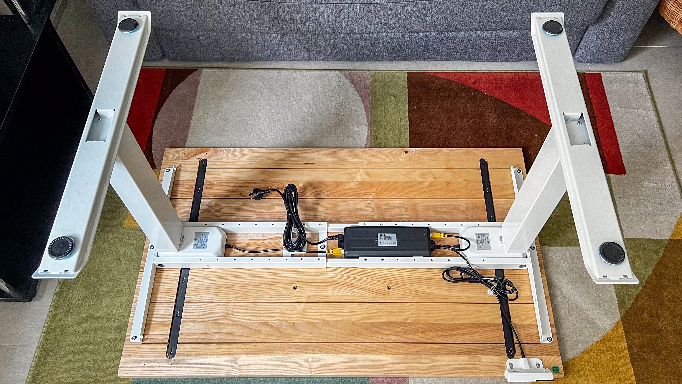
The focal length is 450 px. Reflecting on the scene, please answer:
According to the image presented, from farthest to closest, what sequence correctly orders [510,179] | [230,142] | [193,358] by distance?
[230,142]
[510,179]
[193,358]

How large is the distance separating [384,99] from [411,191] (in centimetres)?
56

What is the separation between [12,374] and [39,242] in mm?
416

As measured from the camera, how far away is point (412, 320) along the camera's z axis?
50.8 inches

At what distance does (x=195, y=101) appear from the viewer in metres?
1.90

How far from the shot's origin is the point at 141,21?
106 cm

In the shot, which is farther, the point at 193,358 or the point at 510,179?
the point at 510,179

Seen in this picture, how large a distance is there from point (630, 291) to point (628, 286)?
17 millimetres

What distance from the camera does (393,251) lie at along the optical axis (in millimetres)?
1319

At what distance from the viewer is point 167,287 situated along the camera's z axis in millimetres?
1323

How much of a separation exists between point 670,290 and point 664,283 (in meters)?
0.03

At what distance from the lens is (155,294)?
4.32 feet

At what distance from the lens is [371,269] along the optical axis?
53.2 inches

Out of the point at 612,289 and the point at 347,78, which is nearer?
the point at 612,289

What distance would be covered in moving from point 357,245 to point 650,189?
1.19m

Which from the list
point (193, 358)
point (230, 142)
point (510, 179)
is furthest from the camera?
point (230, 142)

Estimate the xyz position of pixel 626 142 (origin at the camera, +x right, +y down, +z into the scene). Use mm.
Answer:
(1146, -197, 1790)

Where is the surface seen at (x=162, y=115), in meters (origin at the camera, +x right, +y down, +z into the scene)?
(-0.74, -0.32, 1.86)

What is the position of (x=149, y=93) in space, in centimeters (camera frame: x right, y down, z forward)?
(-82, -42, 191)

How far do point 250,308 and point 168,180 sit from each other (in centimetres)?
53

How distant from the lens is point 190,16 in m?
1.73

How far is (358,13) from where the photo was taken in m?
1.72

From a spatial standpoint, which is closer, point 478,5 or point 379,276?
point 379,276
